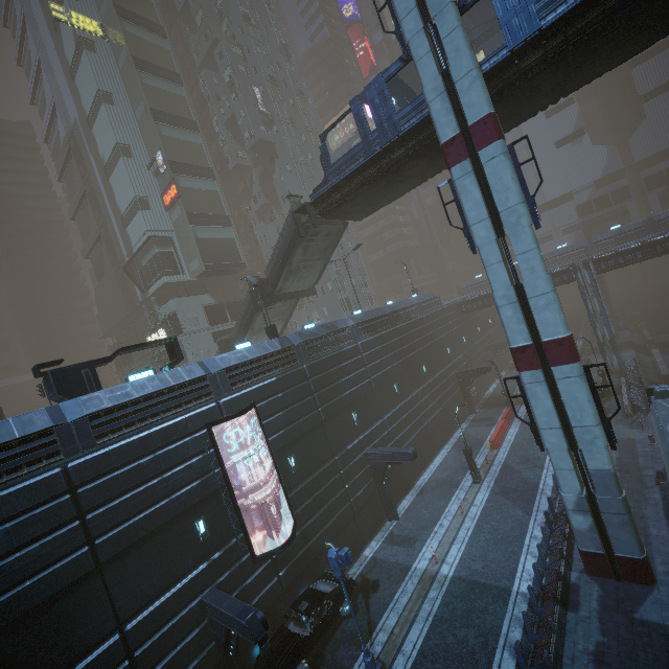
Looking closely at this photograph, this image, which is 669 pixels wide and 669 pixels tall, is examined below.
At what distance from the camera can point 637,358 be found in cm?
3662

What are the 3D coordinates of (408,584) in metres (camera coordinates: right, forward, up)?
(3.72, 16.88, -12.63)

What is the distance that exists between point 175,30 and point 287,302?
6089cm

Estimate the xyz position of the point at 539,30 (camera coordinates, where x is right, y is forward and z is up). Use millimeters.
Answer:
(7431, 12102, 10986)

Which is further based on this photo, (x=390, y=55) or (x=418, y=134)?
(x=390, y=55)

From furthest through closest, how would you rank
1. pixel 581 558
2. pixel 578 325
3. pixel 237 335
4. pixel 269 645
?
pixel 578 325, pixel 237 335, pixel 581 558, pixel 269 645

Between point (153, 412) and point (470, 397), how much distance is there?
3143 centimetres

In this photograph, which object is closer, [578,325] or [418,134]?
[418,134]

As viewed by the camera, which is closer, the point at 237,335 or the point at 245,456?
the point at 245,456

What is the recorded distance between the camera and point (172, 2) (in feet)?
177

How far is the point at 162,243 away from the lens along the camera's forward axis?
37.2m

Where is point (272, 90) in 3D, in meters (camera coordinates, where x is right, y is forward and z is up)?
(-9.05, 48.66, 35.50)

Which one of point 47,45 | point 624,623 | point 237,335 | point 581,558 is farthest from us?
point 47,45

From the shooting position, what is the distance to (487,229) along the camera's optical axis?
44.8 ft

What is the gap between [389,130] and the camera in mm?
16422

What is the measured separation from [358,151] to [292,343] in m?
11.6

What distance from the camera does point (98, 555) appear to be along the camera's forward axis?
11.6 meters

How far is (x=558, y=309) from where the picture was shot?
42.1ft

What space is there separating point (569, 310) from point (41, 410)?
94513 millimetres

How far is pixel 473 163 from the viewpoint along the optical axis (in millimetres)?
13391

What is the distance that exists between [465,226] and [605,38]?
25.7 feet

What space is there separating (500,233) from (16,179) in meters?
103

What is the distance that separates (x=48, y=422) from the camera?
39.0 ft
